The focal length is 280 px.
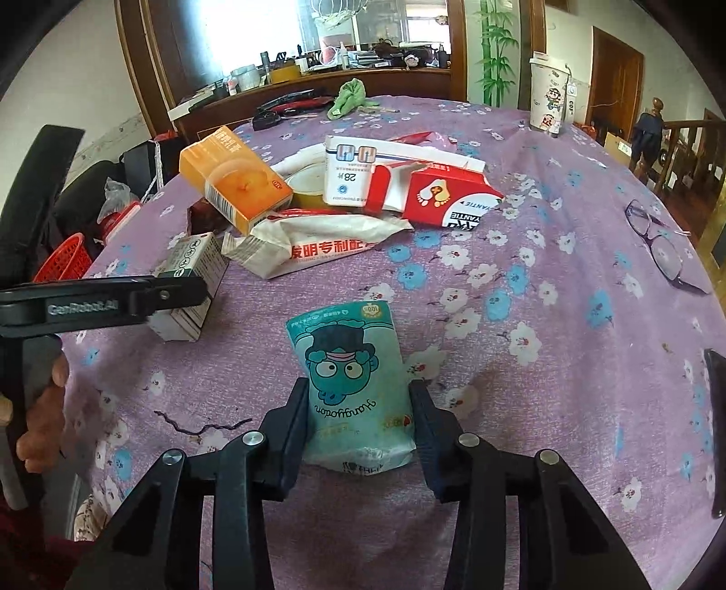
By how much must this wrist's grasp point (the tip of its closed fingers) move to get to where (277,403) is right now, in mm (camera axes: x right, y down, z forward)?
(-44, 11, 9)

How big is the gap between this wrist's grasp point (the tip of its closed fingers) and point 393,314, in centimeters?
5.3

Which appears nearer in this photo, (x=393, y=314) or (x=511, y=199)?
(x=393, y=314)

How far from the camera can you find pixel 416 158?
6.34 inches

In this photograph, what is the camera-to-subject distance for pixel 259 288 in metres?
0.191

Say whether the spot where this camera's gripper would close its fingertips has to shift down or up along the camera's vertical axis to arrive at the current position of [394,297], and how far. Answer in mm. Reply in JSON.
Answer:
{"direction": "up", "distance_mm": 46}

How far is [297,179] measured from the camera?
22.5 centimetres

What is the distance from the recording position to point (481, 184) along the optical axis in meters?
0.163

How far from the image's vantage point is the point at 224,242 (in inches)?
7.08

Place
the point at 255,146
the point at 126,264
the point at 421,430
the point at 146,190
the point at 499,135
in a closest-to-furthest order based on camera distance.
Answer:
the point at 421,430 → the point at 126,264 → the point at 499,135 → the point at 255,146 → the point at 146,190

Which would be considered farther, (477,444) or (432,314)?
(432,314)

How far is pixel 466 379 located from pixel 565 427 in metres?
0.064

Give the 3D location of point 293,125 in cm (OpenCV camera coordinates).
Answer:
(-13.5, -39.3, 47.8)

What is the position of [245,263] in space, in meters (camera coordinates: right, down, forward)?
(-0.077, -0.034, 0.178)

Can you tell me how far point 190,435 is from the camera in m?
0.128

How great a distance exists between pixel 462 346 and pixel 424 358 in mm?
22

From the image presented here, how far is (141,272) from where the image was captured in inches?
9.15

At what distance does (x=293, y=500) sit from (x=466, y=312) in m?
0.137

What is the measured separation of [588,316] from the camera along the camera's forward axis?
0.456 feet

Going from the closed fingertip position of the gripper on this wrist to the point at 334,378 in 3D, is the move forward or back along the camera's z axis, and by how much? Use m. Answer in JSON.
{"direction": "back", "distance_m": 0.023}

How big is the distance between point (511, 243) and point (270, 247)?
0.177 metres

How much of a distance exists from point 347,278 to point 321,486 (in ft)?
0.419

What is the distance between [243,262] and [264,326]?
0.048 meters

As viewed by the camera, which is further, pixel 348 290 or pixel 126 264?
pixel 126 264

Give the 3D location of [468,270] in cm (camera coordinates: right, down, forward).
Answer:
(7.5, -2.9, 17.8)

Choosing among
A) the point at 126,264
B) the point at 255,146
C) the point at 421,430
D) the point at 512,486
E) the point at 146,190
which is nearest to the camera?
the point at 512,486

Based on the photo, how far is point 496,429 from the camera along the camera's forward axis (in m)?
0.114
